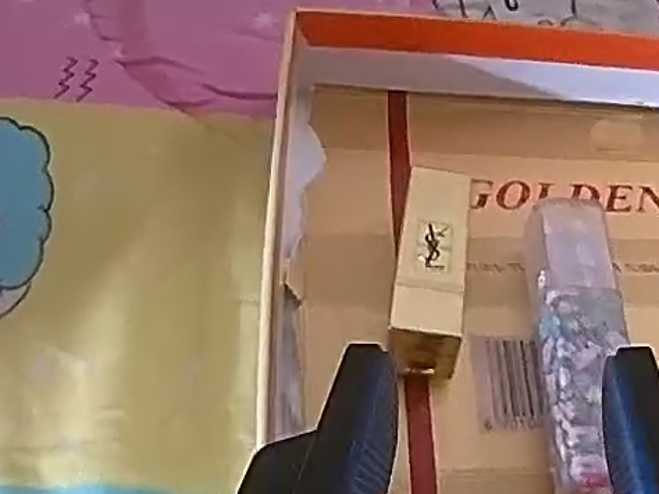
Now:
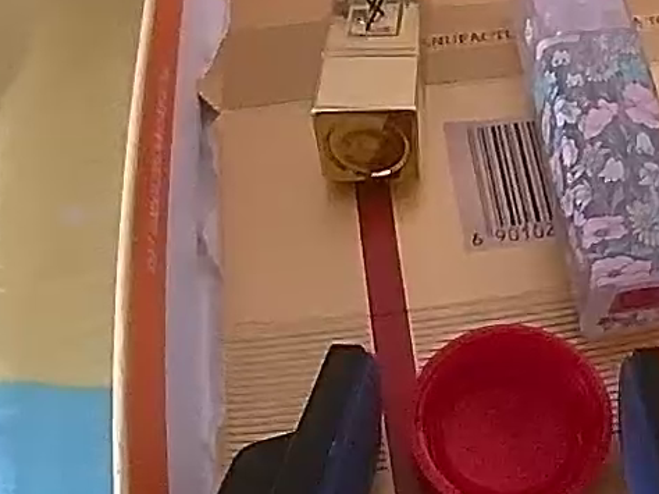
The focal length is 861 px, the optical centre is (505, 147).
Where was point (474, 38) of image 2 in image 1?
[496, 268]
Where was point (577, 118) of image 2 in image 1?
[572, 354]
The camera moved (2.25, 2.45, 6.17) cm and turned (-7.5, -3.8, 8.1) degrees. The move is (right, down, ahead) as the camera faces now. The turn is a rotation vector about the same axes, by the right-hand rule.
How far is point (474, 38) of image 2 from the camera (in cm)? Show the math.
In image 1: (496, 268)
Lens distortion: small
Without the rotation = (496, 268) rotated by (7.5, 3.8, -8.1) degrees = (562, 151)
Parallax in y = 151 − 38 = 113 px
Pixels from centre = 151 − 147 = 4 px
Depth = (focal length × move down − pixels from centre × move ahead) / parallax = (861 × 2.45 − 4 × 6.17) / 113 = (2109.45 − 24.68) / 113 = 2084.77 / 113 = 18.4 cm
